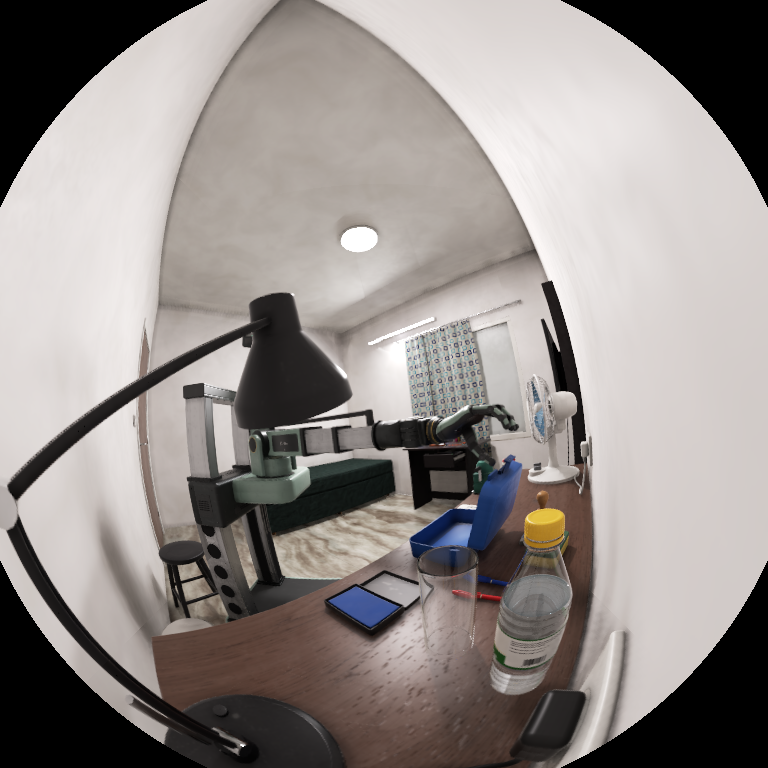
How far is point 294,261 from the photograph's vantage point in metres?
2.220

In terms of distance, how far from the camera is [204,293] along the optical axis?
92.02 inches

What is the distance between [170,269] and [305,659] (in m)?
2.969

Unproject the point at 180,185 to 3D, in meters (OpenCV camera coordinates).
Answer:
(-1.383, -1.349, 0.945)

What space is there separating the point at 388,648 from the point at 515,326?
2799 millimetres

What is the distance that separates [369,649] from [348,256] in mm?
2661

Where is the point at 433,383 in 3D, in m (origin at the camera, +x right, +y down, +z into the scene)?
(0.614, -0.006, 3.120)

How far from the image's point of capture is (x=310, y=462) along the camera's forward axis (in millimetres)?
3523

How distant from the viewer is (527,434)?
2.310 m

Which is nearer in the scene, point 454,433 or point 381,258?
point 454,433

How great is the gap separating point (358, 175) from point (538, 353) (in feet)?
7.460

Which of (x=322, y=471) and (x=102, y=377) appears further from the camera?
(x=322, y=471)

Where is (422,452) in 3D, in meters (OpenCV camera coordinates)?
(0.464, 0.826, 2.973)

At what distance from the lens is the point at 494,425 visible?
2615mm

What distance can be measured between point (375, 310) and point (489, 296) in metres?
1.688

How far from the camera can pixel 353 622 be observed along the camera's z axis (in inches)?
9.75

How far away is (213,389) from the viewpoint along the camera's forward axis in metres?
0.814

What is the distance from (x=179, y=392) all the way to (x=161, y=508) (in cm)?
140.4

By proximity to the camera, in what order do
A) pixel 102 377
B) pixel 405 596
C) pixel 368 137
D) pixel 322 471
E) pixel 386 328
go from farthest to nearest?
pixel 386 328, pixel 322 471, pixel 368 137, pixel 102 377, pixel 405 596

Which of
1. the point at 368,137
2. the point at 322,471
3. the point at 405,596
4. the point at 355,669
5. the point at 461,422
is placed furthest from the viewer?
the point at 322,471

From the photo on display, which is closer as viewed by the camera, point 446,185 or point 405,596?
point 405,596

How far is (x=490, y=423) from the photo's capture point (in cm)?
264.9

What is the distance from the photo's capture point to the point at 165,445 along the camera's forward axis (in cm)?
209.3
